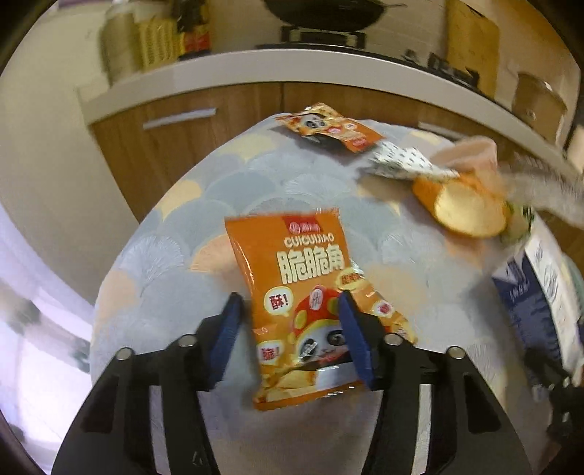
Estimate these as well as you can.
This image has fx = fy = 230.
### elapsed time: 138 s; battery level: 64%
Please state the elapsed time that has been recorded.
138 seconds

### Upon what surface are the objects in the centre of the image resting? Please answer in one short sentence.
They are resting on a tabletop with a pale grey-blue, scalloped pattern.

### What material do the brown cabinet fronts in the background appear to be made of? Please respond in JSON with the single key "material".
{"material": "wood"}

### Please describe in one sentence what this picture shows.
Two dark gripper fingers extend towards an orange and red crinkled packet on a patterned table, with other items to the right and a kitchen counter holding a wok in the background.

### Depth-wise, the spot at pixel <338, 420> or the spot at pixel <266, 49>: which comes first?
The spot at pixel <338, 420>

